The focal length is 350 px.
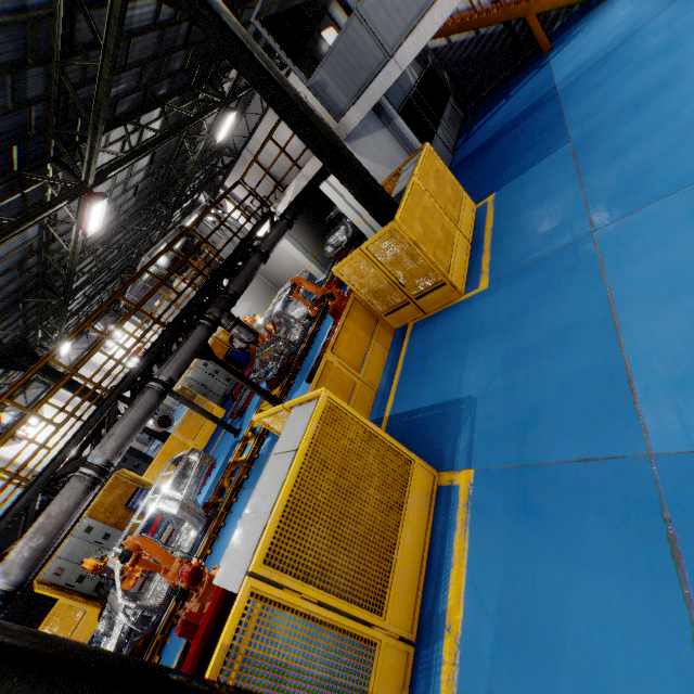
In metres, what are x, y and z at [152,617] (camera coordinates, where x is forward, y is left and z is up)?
(7.62, 4.27, -5.94)

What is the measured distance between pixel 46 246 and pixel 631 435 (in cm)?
1674

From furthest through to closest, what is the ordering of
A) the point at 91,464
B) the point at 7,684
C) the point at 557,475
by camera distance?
the point at 91,464 > the point at 557,475 > the point at 7,684

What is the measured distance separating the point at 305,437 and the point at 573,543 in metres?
2.84

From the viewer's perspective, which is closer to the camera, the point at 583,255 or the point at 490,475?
the point at 490,475

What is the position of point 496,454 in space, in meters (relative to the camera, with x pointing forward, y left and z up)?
(4.57, -1.96, -1.42)

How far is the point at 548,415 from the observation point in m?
4.37

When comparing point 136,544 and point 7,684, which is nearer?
point 7,684

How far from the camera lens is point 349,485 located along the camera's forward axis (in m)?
4.03

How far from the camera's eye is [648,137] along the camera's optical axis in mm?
6234

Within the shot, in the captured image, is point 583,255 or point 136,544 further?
point 136,544

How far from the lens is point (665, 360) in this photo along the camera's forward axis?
3766 millimetres

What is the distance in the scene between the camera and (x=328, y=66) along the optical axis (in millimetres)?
8742

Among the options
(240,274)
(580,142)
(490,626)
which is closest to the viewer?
(490,626)

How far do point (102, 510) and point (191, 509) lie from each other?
27.8ft

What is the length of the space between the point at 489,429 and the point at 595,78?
10.5 m

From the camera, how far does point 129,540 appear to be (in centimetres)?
690

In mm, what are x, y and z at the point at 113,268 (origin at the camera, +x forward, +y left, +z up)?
(21891, 14742, 4960)

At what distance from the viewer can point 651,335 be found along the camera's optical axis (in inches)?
159

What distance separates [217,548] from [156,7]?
13717 mm

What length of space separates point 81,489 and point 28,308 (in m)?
13.7

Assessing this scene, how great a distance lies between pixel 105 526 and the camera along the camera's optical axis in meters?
13.4

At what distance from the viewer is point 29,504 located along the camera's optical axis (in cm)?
616
